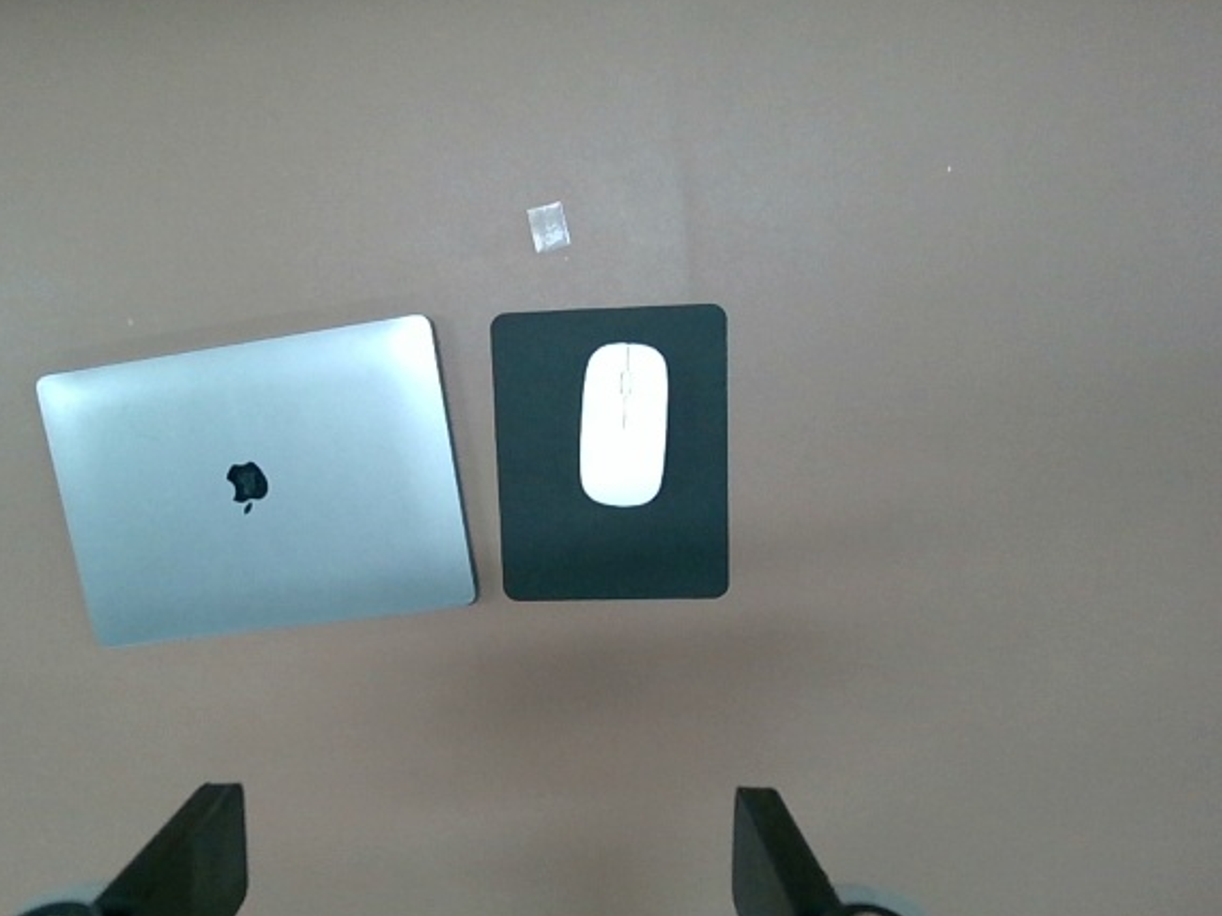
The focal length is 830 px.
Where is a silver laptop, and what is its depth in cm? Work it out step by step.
Pixel: (253, 484)
Endpoints: (233, 345), (279, 625)
Size in the image = √((279 - 233)² + (625 - 345)²) = 284 px
Physical size ≈ 21.1 cm
Distance = focal length · physical size / size in the image = 830 · 21.1 / 284 = 61.7 cm
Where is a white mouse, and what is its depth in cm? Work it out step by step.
Pixel: (625, 375)
Endpoints: (623, 343), (623, 506)
Size in the image = 506 - 343 = 163 px
Physical size ≈ 11.4 cm
Distance = focal length · physical size / size in the image = 830 · 11.4 / 163 = 58.0 cm
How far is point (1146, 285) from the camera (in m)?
0.54
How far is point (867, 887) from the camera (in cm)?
62.0
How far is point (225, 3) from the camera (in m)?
0.56
